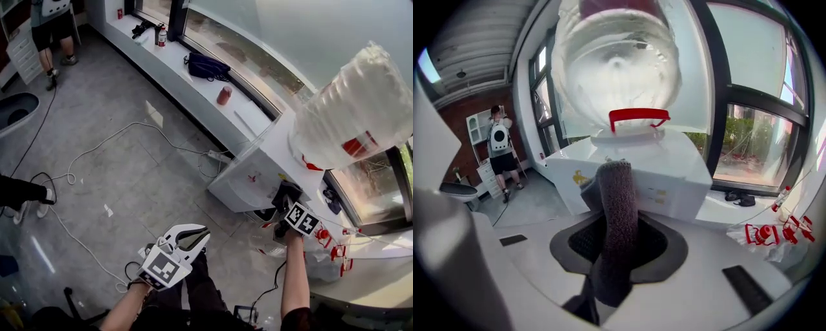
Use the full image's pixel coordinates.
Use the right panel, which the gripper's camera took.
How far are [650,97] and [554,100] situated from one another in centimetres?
155.7

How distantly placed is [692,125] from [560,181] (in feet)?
2.500

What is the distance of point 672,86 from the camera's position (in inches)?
5.07

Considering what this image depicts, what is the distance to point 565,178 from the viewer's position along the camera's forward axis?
0.593ft

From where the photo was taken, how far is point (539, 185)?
5.236 ft

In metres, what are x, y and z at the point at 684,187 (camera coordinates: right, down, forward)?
(0.065, 0.024, 0.086)

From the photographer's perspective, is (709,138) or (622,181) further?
(709,138)

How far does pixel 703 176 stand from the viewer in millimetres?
78

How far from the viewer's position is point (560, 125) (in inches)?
48.72

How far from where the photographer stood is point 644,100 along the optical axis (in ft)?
0.444

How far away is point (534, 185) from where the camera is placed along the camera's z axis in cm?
160.5

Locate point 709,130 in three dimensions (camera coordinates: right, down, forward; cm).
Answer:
(55.9, -20.8, 47.3)

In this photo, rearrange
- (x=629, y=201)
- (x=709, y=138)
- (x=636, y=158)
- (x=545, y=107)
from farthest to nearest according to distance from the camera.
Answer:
(x=545, y=107)
(x=709, y=138)
(x=636, y=158)
(x=629, y=201)

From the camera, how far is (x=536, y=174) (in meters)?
2.050

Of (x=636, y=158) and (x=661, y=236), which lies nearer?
(x=661, y=236)

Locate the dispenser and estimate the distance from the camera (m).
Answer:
(678,174), 0.086 m

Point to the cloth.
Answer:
[616, 188]

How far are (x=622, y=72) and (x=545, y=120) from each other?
204.1cm

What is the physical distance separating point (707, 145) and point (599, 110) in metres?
0.681
